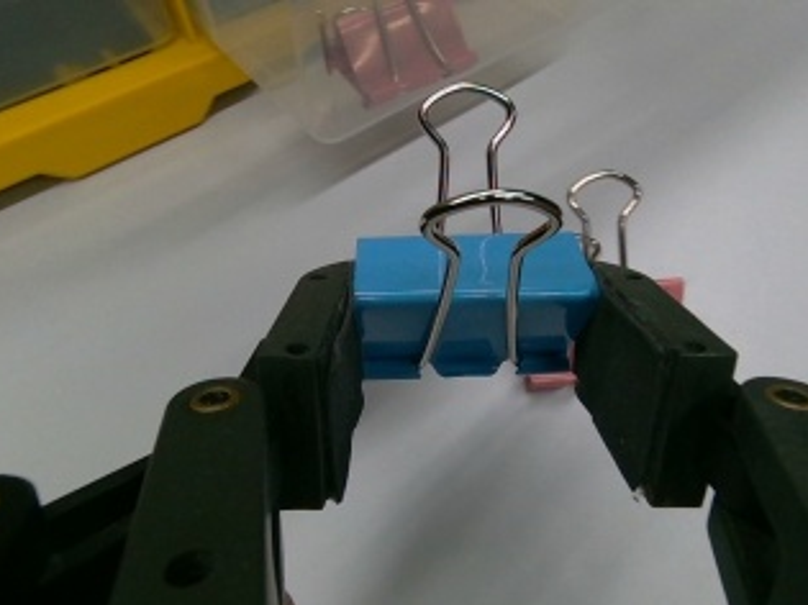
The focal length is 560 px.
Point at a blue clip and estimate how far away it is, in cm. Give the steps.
Pixel: (462, 308)
Edge pixels: (354, 287), (593, 279)
Size in the image = √((593 − 354)² + (287 − 279)²) = 239 px
True size ≈ 3.7 cm
Depth = focal length × true size ÷ size in the image = 560 × 3.7 ÷ 239 = 8.7 cm
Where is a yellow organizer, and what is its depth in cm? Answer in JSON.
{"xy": [65, 134], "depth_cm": 18.1}
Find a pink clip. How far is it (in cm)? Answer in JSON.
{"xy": [393, 44], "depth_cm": 15.9}
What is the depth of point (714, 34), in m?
0.247
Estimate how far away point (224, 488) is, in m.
0.055
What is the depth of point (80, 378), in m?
0.151
